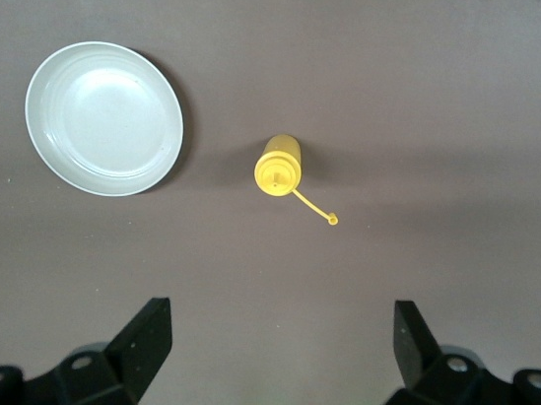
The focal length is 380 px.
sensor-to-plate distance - 50.4 cm
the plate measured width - 19.8 cm
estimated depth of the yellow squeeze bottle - 37.7 cm
